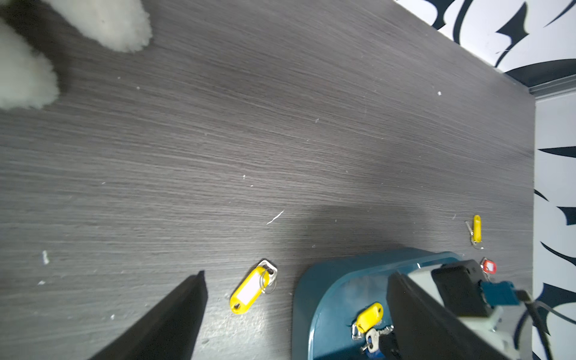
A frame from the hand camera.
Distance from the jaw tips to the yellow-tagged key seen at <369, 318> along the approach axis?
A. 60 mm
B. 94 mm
B.
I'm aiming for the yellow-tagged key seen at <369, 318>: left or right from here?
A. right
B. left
A.
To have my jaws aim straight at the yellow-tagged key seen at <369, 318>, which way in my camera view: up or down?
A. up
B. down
B.
